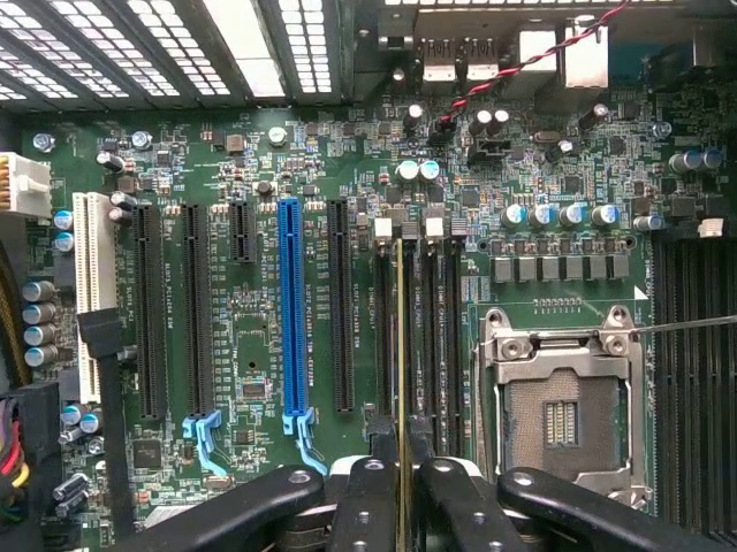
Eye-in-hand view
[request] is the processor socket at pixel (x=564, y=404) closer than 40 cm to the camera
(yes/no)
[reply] yes
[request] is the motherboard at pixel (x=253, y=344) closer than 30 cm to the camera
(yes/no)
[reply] yes
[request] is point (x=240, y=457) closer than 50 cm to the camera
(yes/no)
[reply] yes
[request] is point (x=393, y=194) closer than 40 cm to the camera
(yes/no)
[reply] yes
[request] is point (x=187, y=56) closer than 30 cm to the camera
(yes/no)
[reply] yes
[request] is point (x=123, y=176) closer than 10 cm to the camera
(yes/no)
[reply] no
